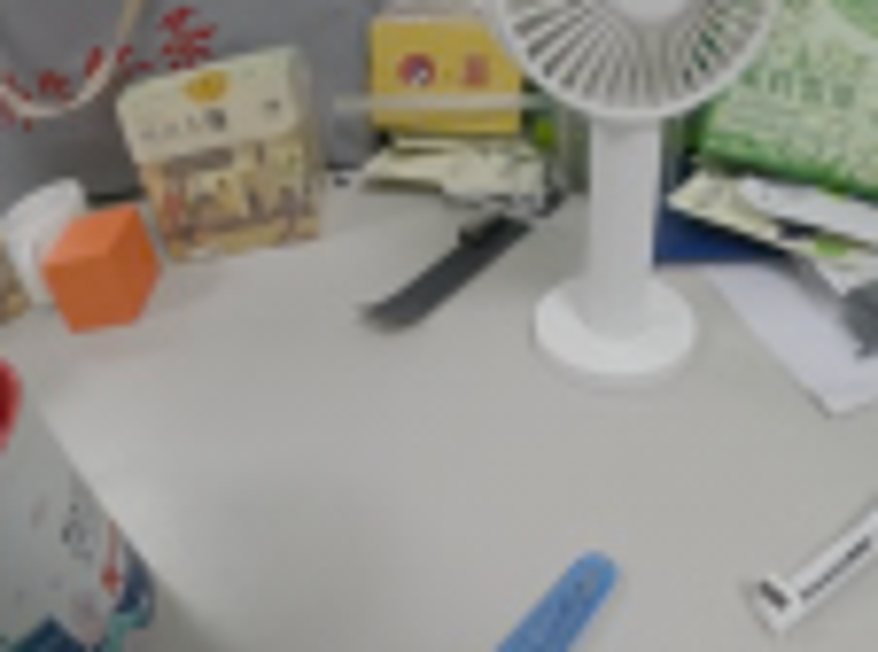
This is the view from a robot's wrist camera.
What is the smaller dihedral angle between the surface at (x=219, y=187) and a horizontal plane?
around 88°
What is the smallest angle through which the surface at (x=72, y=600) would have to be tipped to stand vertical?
around 1°
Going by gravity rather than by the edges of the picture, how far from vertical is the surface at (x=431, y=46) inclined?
around 3°
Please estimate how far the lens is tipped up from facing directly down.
around 52°
